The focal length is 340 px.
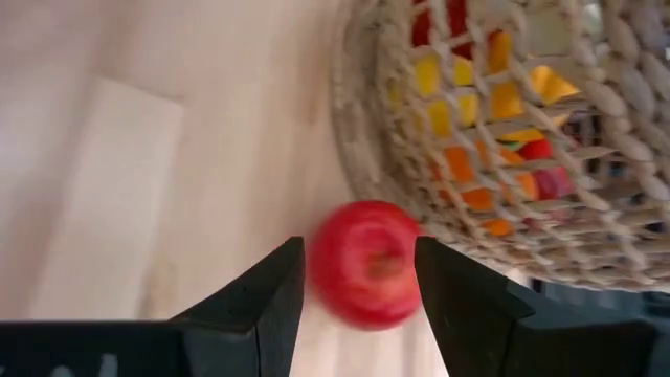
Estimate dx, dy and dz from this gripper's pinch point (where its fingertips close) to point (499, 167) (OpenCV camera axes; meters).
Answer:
(0.079, -0.031, 0.073)

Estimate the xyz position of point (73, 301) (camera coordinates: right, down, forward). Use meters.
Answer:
(-0.121, 0.052, 0.158)

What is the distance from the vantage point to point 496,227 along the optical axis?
20.8 centimetres

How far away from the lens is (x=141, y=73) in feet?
0.616

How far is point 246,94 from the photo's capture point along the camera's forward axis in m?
0.227

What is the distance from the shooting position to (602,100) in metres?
0.140

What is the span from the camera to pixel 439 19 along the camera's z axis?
0.185 m

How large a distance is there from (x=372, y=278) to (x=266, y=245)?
0.241 feet

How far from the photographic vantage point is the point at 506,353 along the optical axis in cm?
6.1

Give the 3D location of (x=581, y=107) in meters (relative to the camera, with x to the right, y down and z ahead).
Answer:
(0.107, -0.036, 0.146)

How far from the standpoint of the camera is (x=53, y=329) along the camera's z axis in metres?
0.035

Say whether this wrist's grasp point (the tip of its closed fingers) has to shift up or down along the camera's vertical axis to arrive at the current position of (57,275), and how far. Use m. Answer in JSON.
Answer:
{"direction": "down", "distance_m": 0.021}

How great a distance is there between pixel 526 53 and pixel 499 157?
5.2 cm

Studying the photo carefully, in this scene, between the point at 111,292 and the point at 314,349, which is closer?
the point at 111,292

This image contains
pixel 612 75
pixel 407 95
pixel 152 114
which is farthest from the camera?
pixel 407 95

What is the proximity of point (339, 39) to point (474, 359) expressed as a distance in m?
0.259

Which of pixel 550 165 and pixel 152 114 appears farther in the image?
pixel 152 114

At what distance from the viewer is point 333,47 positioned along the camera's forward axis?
0.277 metres

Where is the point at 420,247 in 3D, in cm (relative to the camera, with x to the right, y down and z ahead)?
(2.6, 1.7, 10.2)

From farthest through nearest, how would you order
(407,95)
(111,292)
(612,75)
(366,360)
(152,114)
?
1. (366,360)
2. (407,95)
3. (152,114)
4. (111,292)
5. (612,75)

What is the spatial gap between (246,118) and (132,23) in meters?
0.080

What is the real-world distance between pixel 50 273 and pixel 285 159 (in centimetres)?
14.1

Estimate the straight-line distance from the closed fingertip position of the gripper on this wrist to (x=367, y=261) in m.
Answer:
0.089

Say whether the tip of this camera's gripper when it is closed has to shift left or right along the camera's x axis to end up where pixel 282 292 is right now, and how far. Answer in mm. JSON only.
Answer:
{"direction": "left", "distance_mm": 22}

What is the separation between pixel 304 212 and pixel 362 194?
53 mm

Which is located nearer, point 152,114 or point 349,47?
point 152,114

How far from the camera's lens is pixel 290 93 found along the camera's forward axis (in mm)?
249
